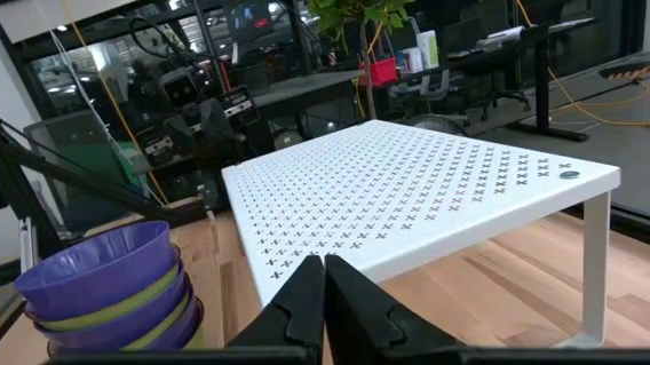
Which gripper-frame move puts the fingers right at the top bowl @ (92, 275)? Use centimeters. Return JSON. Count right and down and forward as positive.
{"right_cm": -14.5, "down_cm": 7.6, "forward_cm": 12.2}
